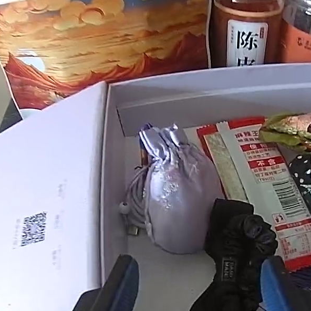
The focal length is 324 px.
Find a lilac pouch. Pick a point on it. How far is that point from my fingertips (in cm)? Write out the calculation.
Where the fingertips would meet: at (199, 258), depth ≈ 13.1 cm
Lilac pouch: at (173, 198), depth ≈ 18.0 cm
Forward = object depth − fingertip depth = 18.0 − 13.1 = 4.9 cm
Right of the fingertips ≈ -1.5 cm
Down from the fingertips ≈ -2.1 cm
Distance = √(forward² + right² + down²) = √(4.9² + (-1.5)² + (-2.1)²) = 5.5 cm
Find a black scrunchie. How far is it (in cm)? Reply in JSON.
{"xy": [231, 277], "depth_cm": 17.8}
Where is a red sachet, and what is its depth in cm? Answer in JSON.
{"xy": [257, 177], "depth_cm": 23.1}
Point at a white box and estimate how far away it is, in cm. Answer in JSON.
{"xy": [236, 83], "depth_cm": 24.9}
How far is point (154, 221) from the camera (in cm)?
17.9
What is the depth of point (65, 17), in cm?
19.1
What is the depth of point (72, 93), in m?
0.239
